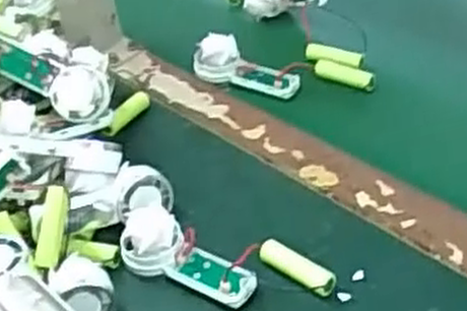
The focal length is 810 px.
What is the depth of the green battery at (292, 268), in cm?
50.3
